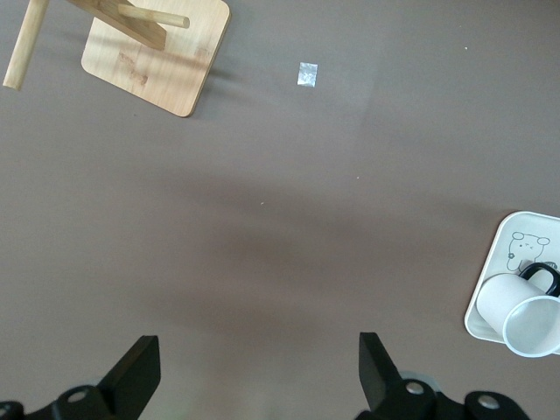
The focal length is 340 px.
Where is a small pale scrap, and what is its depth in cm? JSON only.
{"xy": [306, 75], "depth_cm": 46.2}
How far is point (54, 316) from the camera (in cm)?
55.8
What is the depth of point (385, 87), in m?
0.464
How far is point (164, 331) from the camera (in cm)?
56.2
